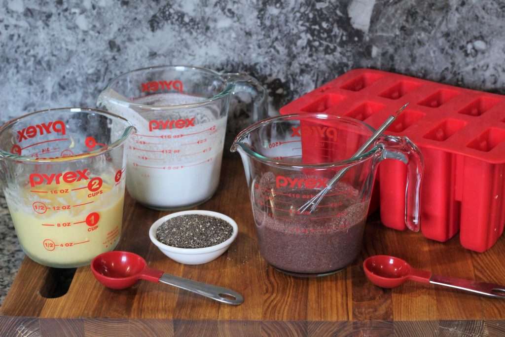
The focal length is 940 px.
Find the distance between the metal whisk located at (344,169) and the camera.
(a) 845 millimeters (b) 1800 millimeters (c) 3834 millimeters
a
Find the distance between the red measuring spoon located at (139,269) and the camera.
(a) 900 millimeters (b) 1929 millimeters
a
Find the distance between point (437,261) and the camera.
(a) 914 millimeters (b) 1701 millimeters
a
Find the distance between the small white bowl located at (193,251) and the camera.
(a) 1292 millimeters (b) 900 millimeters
b
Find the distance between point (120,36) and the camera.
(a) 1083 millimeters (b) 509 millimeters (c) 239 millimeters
a
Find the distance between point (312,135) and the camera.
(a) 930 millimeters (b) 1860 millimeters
a
